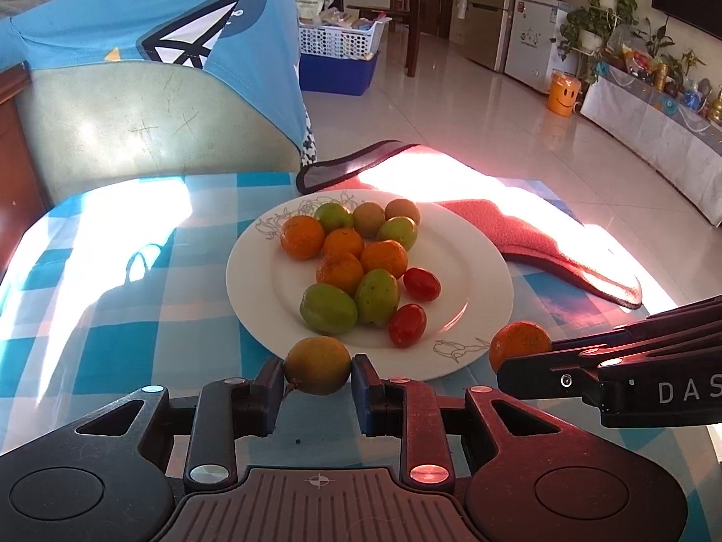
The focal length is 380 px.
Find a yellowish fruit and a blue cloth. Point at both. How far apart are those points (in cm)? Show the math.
Yellowish fruit: at (318, 363), depth ≈ 13.7 cm
Blue cloth: at (111, 300), depth ≈ 25.3 cm
Difference in the image plane ≈ 15.8 cm
Depth difference = 25.3 - 13.7 = 11.6 cm
Distance = √(difference in the image plane² + depth difference²) = √(15.8² + 11.6²) = 19.6 cm
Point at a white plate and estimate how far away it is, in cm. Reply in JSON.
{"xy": [268, 284], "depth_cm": 25.5}
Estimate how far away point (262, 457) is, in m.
0.174
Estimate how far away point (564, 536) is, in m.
0.038
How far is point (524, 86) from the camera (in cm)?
228.5
